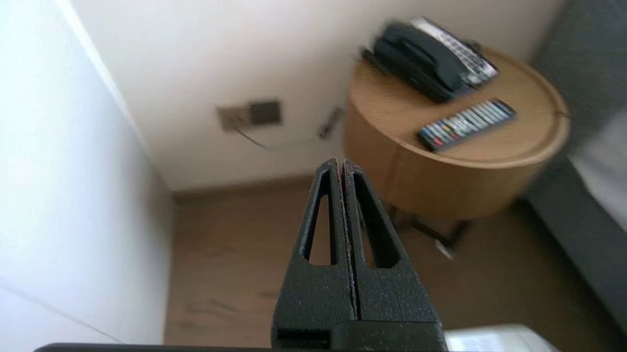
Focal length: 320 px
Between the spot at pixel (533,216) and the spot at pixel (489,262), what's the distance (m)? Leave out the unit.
0.228
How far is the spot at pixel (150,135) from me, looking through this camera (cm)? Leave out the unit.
82.1
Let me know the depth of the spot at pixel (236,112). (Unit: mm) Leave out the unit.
842
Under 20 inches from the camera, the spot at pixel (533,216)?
Nope.
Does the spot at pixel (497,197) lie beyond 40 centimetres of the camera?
Yep.
